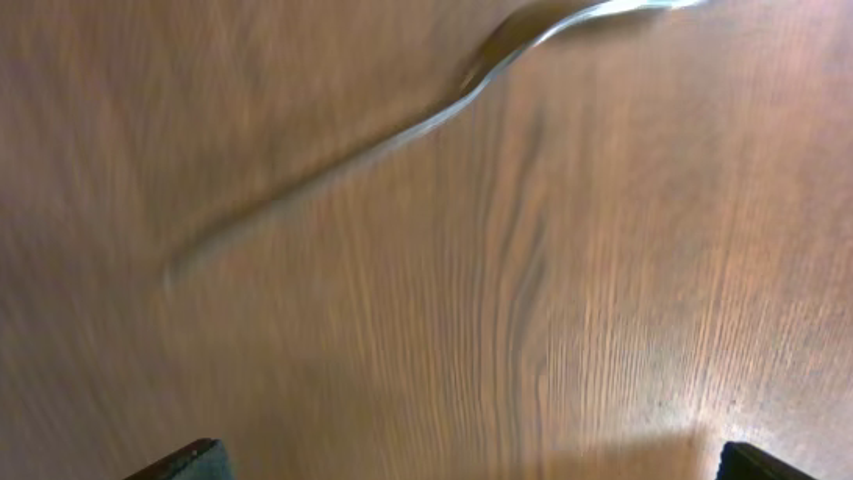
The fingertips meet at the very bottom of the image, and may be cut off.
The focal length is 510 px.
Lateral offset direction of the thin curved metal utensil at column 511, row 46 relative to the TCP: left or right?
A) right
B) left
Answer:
A
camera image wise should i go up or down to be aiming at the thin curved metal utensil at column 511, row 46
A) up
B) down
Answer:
A
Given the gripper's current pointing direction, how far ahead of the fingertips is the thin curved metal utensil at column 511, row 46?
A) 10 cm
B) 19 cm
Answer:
A
